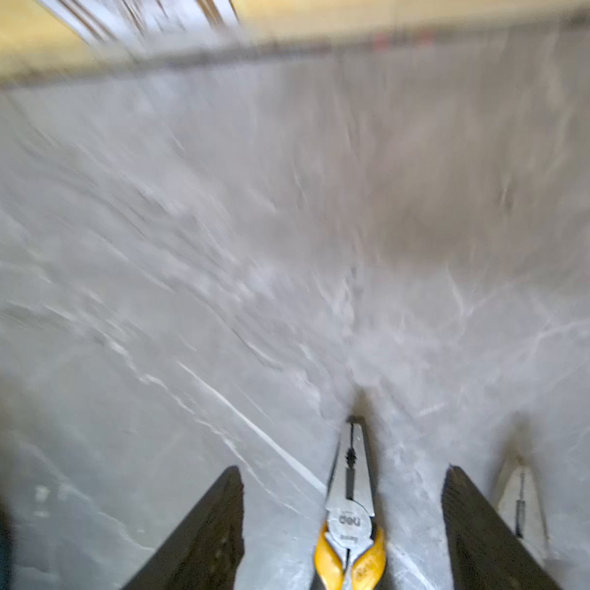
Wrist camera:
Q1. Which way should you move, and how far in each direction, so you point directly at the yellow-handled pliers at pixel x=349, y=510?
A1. The move is 0.2 inches to the right and 2.3 inches down.

